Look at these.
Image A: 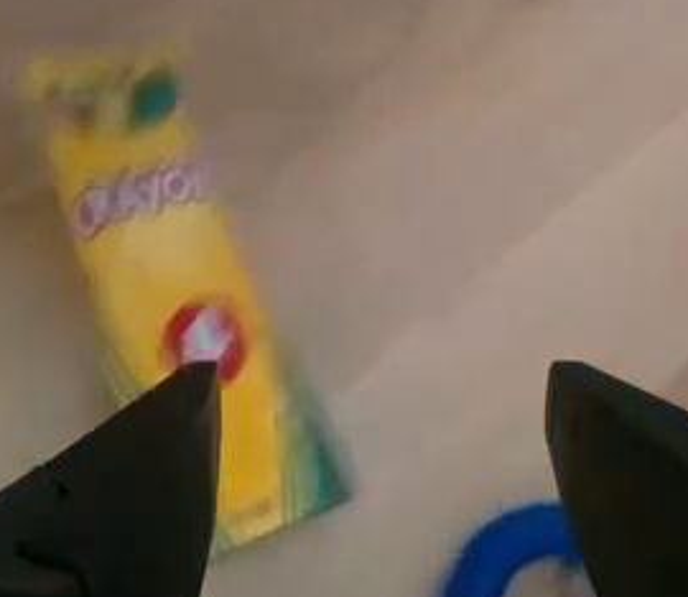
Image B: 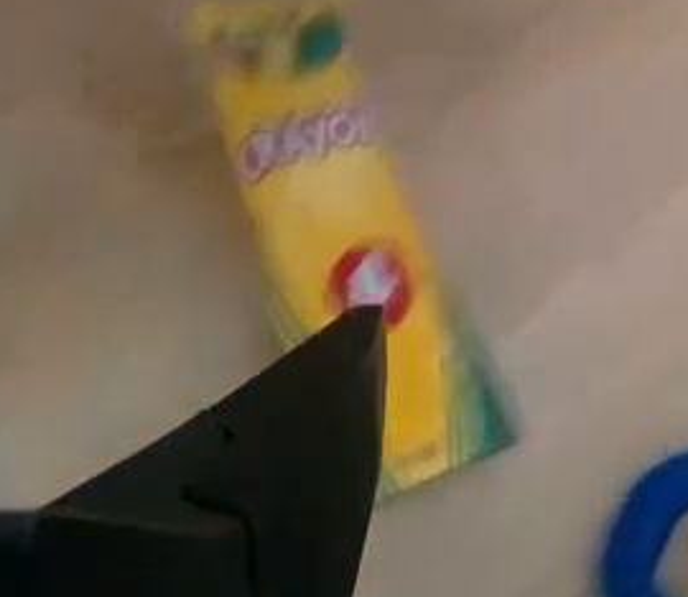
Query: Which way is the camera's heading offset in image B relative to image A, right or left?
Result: left
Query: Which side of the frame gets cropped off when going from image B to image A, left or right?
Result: left
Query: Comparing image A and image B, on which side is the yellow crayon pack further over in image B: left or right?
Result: right
